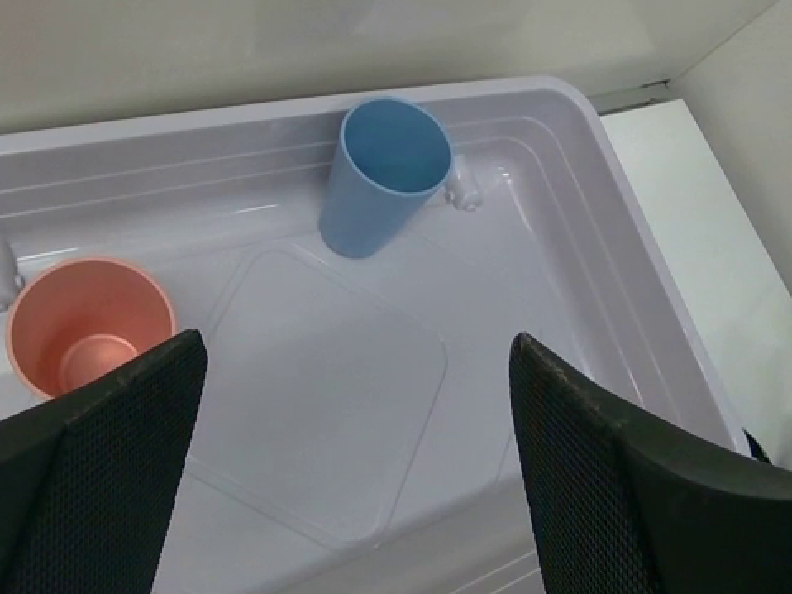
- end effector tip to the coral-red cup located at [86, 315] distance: 0.341 m.
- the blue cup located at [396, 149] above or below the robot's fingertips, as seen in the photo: Above.
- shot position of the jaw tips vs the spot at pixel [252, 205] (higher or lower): Lower.
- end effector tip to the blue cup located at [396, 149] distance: 0.384 m.
